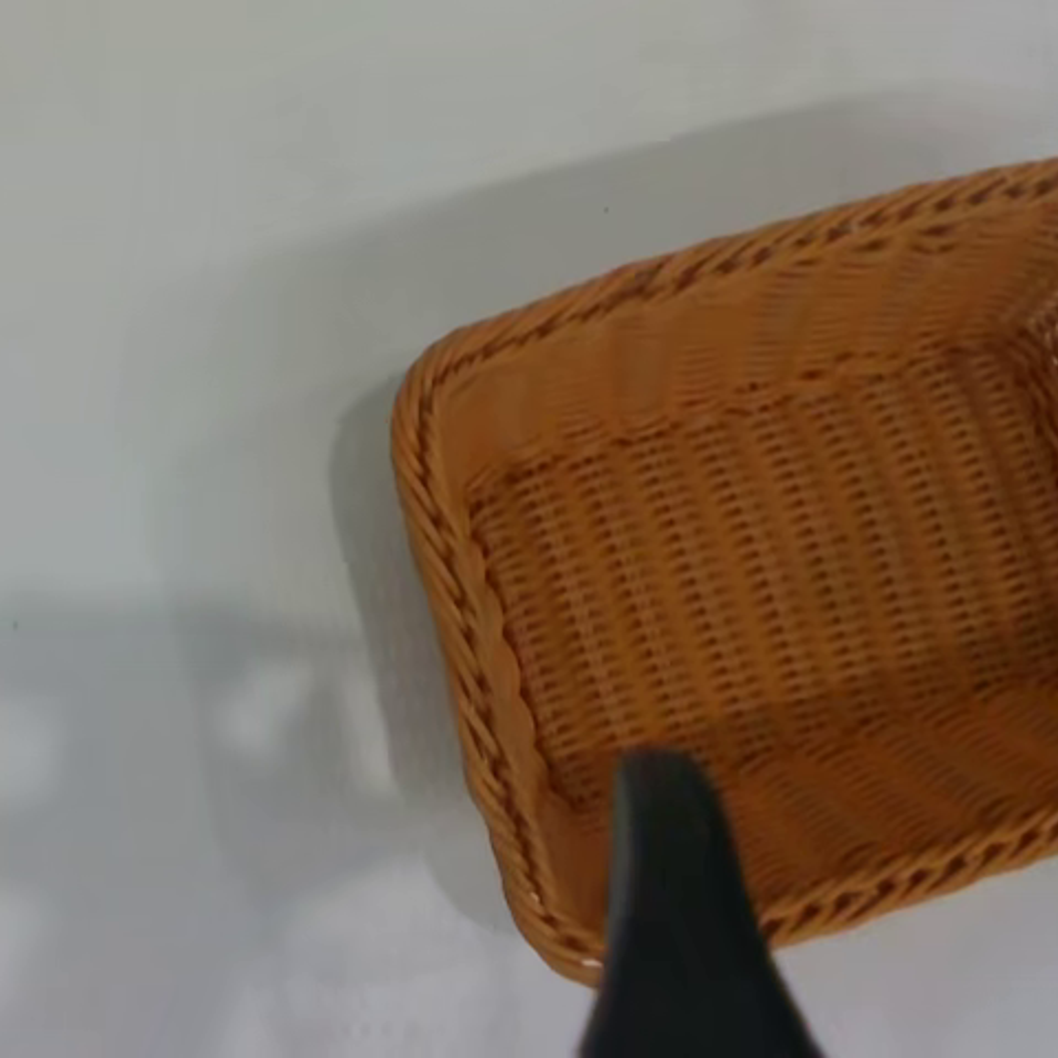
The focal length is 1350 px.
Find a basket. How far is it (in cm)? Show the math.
Location: (444, 552)
Edge pixels: (722, 239), (888, 913)
Size in the image = √((888 - 722)² + (913 - 239)²) = 694 px
Actual size ≈ 20.7 cm
Distance from the camera = focal length × actual size / size in the image = 1350 × 20.7 / 694 = 40.3 cm
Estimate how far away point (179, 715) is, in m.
0.47
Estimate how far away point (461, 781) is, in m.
0.48
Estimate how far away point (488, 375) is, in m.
0.41
